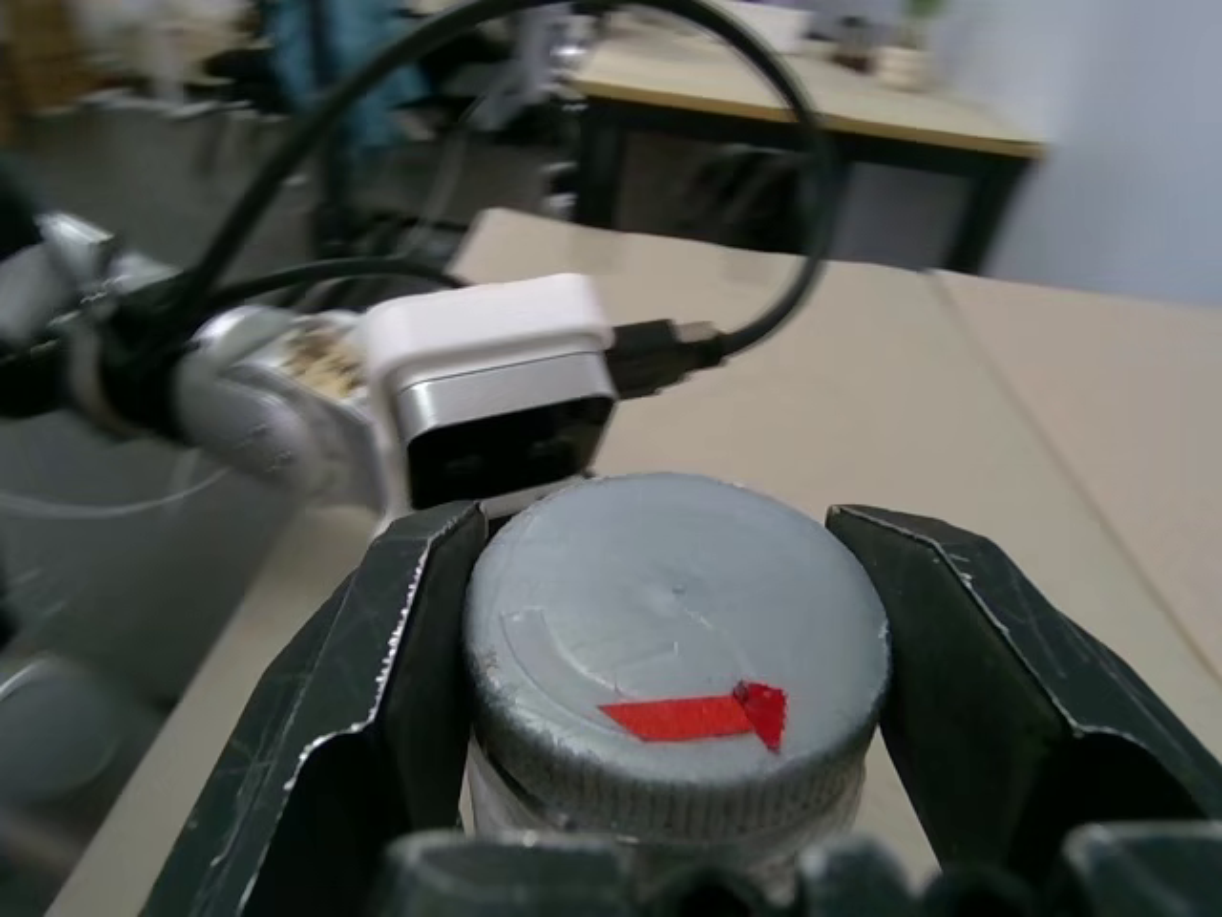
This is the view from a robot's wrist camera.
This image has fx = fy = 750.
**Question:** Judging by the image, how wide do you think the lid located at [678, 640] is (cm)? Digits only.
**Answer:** 4.2

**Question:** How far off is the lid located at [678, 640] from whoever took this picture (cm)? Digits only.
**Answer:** 7.6

